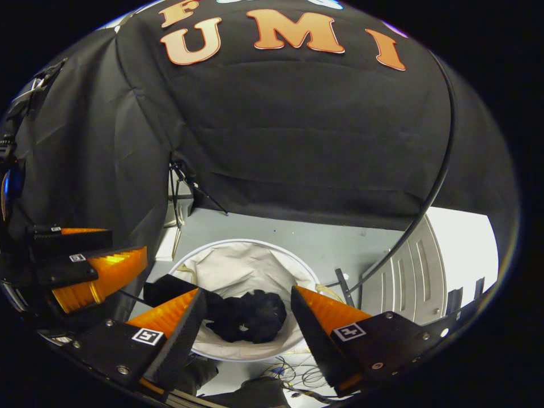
How far from the camera would you say the surface at 177,170 is (cm)? Just the number. Answer: 93.7
Hey, which is nearer the camera, the surface at 149,216 or the surface at 166,144? Answer: surface at 166,144
How long would a straight line from the surface at 153,209 to the surface at 149,216 be (cm)? Just the number. Answer: 6.2
So how far is the surface at 177,170 from the surface at 233,179 (cm)? Just the number. Answer: 34.1
What's the camera's distance to the surface at 233,179 (cm)? Just the number. Answer: 105.6
Estimate depth: the surface at 153,209. Use cm. Just the number. Answer: 101.7
